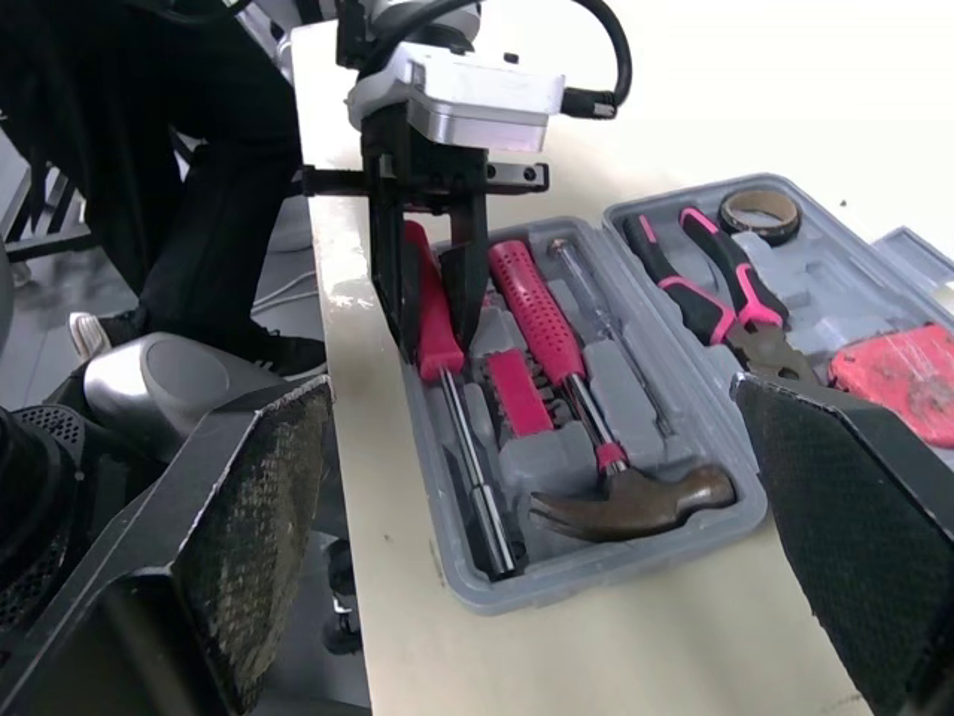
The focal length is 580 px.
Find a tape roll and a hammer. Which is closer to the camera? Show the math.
Tape roll: at (766, 212), depth: about 32.6 cm
Hammer: at (637, 506), depth: about 21.5 cm
Depths: 21.5 < 32.6
Closer: hammer
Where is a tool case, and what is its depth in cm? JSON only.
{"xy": [845, 290], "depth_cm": 28.1}
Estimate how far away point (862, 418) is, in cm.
7.2
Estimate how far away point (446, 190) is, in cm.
24.1
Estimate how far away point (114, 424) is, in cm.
38.6
